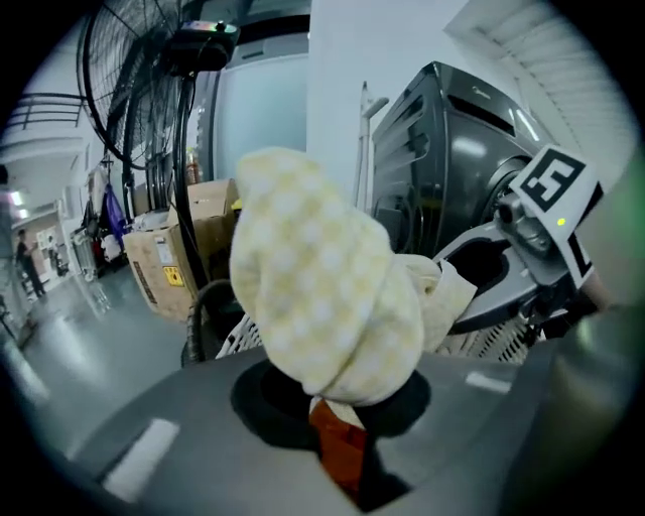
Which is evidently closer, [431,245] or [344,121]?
[431,245]

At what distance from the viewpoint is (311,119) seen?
0.688 meters

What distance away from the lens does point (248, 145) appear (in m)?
1.022

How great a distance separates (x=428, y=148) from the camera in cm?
21.7

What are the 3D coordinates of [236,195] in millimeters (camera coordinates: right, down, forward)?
(-536, -399, 808)

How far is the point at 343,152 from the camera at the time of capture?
77.8cm

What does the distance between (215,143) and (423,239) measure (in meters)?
1.682

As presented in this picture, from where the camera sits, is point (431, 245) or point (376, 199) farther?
point (376, 199)

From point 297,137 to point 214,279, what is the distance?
118.1 cm

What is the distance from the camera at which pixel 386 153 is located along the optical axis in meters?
0.432

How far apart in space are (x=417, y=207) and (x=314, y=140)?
30.36 inches

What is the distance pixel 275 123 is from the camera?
954 mm

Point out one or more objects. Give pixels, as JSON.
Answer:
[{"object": "orange cloth", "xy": [338, 443]}, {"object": "cream cloth", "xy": [324, 293]}]

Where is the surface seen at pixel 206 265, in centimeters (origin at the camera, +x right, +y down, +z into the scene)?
(-55.1, 2.4, 60.3)

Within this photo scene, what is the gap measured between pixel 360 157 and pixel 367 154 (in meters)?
0.023

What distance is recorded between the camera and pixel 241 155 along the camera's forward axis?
1053 mm

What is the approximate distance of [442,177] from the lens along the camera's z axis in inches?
7.95

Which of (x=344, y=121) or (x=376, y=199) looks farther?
(x=344, y=121)
